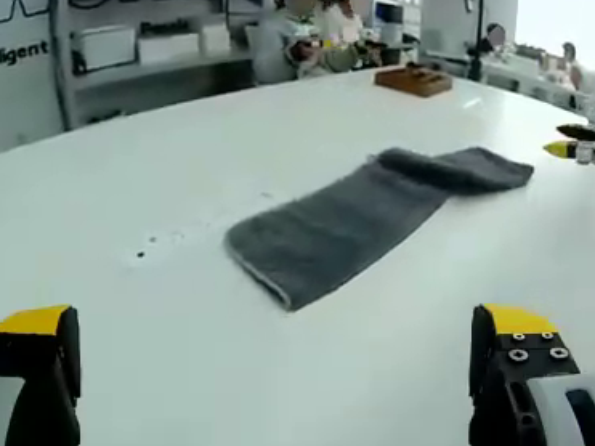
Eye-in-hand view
nearest to cam (the surface at (193, 158)|the surface at (141, 432)): The surface at (141, 432).
lens-to-surface at (55, 281) distance: 34.5 cm.
the surface at (95, 366) depth value: 26.9 cm.
distance camera to the surface at (388, 286): 39.6 cm.
estimated depth of the surface at (276, 389): 28.2 cm.
camera range to the surface at (165, 79): 241.7 cm.
